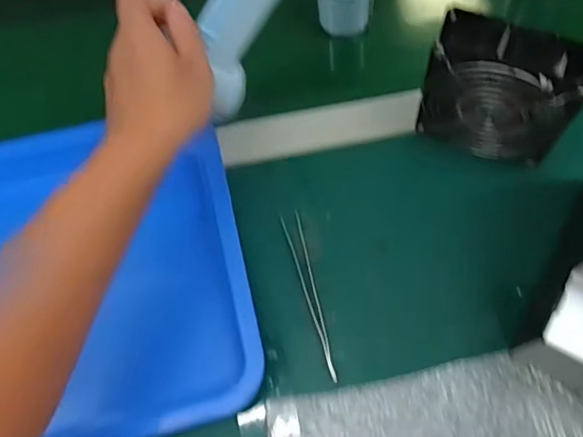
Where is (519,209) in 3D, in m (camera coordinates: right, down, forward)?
(0.216, -0.009, 0.445)

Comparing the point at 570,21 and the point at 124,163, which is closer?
the point at 124,163

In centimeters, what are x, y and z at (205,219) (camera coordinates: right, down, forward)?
(-7.4, 0.1, 45.5)

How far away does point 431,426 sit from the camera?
35.7cm

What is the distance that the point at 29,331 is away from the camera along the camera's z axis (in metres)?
0.276

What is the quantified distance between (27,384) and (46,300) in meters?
0.044

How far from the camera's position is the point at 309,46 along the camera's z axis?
520 mm

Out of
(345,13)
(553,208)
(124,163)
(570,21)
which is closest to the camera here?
(124,163)

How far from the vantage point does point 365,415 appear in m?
0.369

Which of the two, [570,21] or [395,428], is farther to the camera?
[570,21]

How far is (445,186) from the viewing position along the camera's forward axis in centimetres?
47.1

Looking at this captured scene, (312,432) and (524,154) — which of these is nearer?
(312,432)

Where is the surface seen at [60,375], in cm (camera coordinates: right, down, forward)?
(-12.8, 8.9, 29.6)

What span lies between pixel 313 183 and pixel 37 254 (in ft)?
0.809

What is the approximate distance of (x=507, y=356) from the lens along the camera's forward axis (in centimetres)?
37.3

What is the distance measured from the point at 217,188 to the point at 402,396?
22.4 centimetres

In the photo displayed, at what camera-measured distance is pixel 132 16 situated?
0.355 meters

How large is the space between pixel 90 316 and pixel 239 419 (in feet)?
0.466

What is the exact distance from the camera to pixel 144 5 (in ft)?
1.203

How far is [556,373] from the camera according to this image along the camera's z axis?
0.363 meters

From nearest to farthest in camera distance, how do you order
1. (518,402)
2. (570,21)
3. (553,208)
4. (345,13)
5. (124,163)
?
(124,163)
(518,402)
(553,208)
(345,13)
(570,21)

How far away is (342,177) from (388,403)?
21.1 centimetres

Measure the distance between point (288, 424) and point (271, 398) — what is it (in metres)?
0.024
